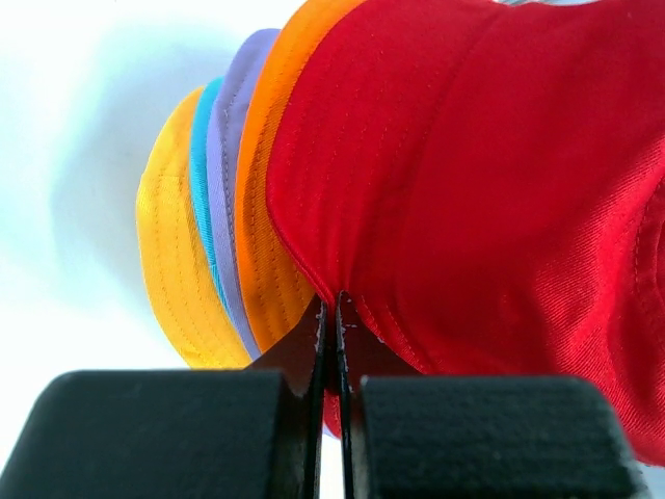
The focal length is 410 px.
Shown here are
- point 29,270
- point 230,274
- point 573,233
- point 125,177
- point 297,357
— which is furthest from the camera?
point 125,177

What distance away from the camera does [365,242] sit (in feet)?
0.473

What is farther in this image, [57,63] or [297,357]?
[57,63]

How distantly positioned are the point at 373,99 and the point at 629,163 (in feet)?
0.271

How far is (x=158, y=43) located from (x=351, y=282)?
23.8 cm

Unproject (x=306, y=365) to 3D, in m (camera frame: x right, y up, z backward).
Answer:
(-0.006, -0.023, -0.083)

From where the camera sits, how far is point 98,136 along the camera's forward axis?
0.798 ft

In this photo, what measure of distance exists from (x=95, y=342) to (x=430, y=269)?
0.662 feet

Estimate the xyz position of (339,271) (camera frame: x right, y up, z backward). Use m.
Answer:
(0.002, -0.007, -0.143)

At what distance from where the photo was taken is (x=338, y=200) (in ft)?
0.475

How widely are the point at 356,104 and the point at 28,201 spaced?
18.7 cm

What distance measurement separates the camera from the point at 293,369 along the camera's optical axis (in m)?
0.081

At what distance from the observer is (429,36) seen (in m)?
0.149

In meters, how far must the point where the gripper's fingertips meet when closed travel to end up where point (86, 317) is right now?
0.163

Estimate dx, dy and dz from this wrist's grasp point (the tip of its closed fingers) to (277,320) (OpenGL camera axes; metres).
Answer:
(-0.018, -0.007, 0.003)

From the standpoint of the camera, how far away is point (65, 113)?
23.2 centimetres

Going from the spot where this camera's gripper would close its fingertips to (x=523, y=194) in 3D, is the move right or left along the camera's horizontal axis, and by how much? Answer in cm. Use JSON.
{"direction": "right", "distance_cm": 6.1}

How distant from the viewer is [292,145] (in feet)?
0.466

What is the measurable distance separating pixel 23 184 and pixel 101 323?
86mm

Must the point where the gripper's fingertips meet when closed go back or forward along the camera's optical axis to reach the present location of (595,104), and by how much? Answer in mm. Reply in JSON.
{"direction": "back", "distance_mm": 28}

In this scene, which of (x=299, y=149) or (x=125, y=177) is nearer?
(x=299, y=149)

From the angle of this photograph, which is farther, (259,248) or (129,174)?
(129,174)

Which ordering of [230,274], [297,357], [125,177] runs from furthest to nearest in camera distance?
[125,177] → [230,274] → [297,357]

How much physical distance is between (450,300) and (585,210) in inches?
1.87

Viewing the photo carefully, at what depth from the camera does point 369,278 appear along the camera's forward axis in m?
0.142

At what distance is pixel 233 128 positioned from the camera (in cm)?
14.5

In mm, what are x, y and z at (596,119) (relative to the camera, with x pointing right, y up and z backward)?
(79, 40, -121)
